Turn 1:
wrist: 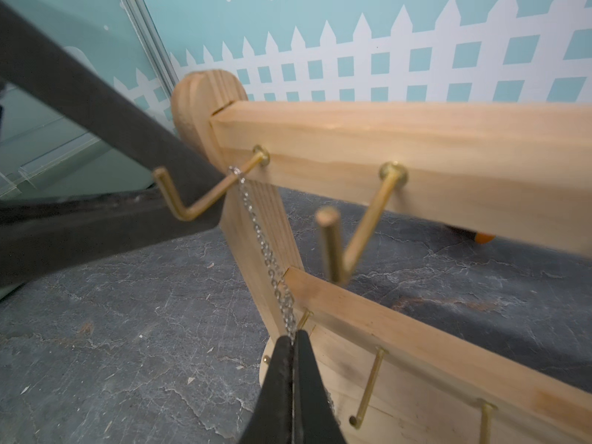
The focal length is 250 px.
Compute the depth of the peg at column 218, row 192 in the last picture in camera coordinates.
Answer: Close to 77 mm.
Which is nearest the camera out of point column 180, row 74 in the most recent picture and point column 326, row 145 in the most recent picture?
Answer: Closer: point column 326, row 145 in the most recent picture
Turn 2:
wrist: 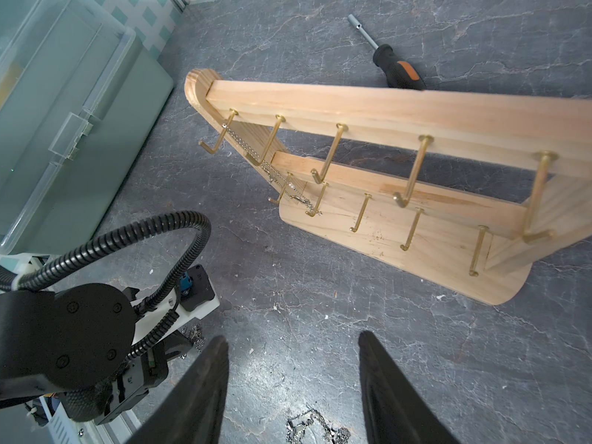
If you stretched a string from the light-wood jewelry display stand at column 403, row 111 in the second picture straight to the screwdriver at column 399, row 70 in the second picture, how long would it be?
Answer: I'd say 225 mm.
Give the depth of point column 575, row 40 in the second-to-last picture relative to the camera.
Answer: Roughly 312 mm.
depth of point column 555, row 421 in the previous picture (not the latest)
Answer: I'd say 87 mm.
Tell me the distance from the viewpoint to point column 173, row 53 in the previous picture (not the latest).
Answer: 614 mm from the camera.
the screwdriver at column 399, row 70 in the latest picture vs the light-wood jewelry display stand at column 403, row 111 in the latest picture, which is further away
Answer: It would be the screwdriver.
